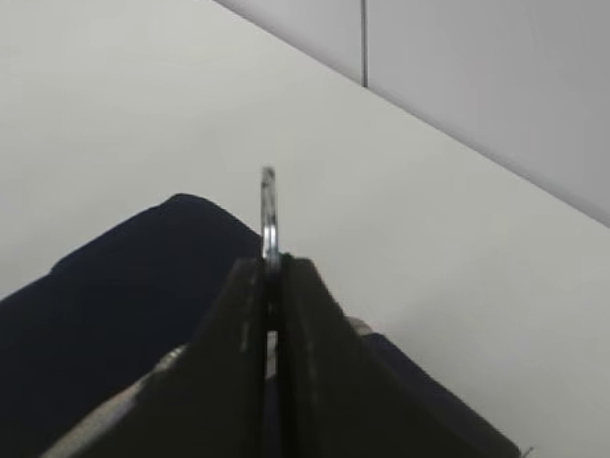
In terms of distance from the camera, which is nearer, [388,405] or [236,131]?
[388,405]

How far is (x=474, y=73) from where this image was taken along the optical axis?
0.472 meters

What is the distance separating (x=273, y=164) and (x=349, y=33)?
14.7 centimetres

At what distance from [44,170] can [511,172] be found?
1.204 feet

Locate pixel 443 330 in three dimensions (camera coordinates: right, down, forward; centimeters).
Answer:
(8.2, 5.9, 39.7)

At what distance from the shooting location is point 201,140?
0.531 metres

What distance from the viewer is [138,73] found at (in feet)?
1.988

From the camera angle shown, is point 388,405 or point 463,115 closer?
point 388,405

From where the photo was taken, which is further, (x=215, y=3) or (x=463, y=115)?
(x=215, y=3)

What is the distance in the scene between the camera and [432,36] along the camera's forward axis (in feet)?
1.589

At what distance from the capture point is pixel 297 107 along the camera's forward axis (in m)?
0.550

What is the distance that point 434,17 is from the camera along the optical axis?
0.471m

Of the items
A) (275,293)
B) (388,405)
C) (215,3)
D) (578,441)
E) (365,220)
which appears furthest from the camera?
(215,3)

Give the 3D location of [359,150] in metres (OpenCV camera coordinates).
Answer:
(0.043, -0.062, 0.509)

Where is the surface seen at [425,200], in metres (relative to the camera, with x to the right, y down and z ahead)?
(0.086, -0.021, 0.467)

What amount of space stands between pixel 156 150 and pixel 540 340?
1.049 ft

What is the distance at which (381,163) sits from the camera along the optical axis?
0.496 m

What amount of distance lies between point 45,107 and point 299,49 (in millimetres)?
248

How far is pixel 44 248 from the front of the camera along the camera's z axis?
46.7cm

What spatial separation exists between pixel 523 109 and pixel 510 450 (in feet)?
0.753

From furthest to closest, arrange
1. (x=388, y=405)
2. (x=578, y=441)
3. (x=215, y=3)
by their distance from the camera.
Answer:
(x=215, y=3)
(x=578, y=441)
(x=388, y=405)

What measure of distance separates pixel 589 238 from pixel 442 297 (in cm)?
10.6

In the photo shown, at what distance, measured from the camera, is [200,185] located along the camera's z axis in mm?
496
